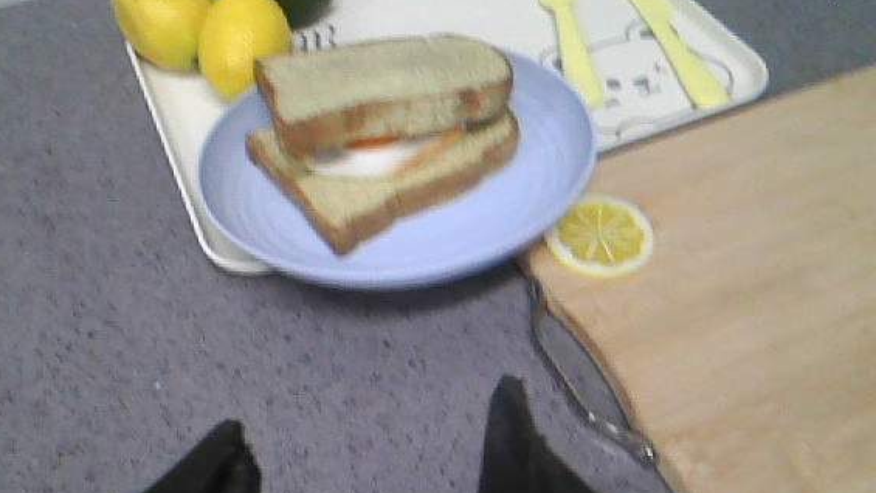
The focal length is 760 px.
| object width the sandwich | 15.5 centimeters |
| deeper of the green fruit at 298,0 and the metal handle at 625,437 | the green fruit |
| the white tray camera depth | 56.8 centimeters |
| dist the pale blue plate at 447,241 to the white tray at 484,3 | 25.2 centimeters |
